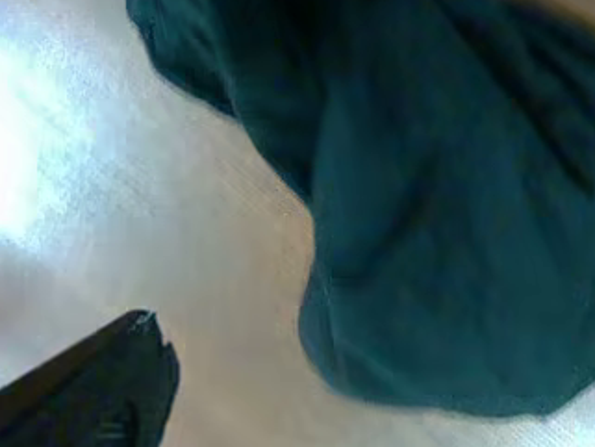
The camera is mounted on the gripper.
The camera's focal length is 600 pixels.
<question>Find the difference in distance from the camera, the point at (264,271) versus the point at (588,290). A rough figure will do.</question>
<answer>7 cm</answer>
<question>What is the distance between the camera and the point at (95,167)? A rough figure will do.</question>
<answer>31 cm</answer>
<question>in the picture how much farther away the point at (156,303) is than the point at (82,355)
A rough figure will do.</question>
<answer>22 cm</answer>
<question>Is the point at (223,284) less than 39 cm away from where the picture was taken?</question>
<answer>yes</answer>
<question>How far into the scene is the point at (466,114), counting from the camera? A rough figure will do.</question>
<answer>22 cm</answer>
